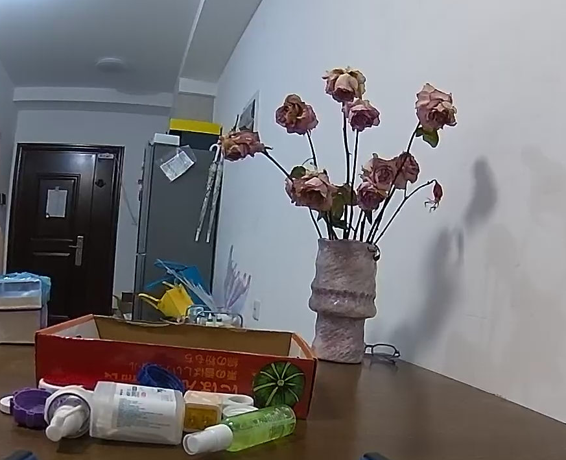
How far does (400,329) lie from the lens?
3.591ft

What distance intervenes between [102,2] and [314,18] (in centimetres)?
190.9

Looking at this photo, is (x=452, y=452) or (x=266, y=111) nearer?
(x=452, y=452)

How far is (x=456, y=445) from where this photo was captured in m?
0.465

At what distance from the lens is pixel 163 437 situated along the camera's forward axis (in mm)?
376

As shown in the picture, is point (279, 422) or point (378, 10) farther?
point (378, 10)

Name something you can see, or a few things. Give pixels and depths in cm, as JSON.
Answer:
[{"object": "white bottle", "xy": [137, 412], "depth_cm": 36.9}, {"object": "box", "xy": [173, 357], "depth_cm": 49.9}]

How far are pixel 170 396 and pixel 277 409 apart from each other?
0.106 m

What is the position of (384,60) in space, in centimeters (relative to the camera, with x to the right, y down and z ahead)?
(29.6, -48.9, 129.4)

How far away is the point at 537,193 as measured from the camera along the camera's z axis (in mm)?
733

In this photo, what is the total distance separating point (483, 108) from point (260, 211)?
1.641 m

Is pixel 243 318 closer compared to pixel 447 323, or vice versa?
pixel 447 323

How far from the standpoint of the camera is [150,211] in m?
3.359

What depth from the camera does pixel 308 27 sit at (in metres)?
1.949

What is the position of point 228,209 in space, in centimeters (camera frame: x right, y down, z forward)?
(-35.4, -13.4, 317.8)

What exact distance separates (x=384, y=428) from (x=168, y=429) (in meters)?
0.257

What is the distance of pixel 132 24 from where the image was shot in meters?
3.370

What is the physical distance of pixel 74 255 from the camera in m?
4.756
